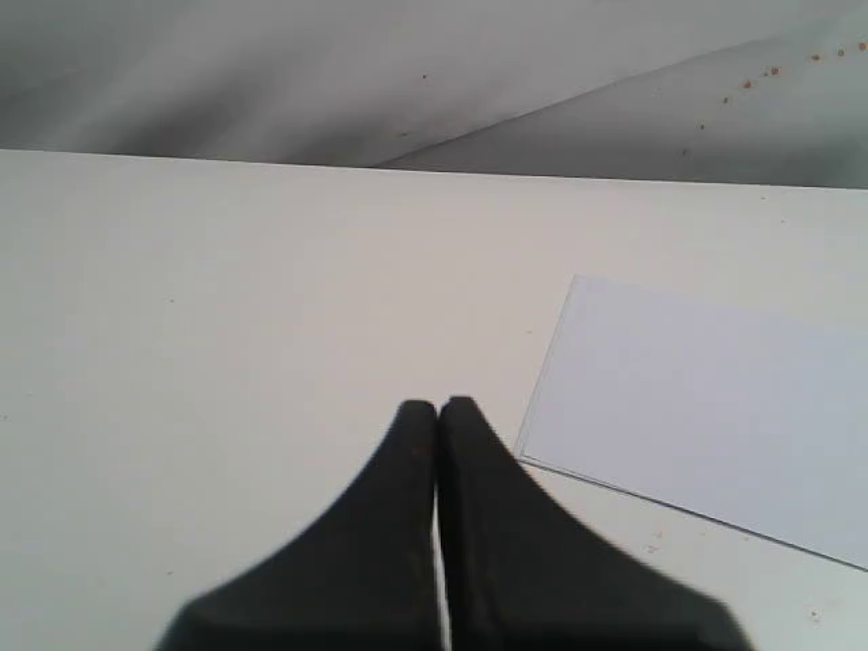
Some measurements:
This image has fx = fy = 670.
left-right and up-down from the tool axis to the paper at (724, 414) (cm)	right: 18.1; down: 14.4
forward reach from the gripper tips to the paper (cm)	26.5
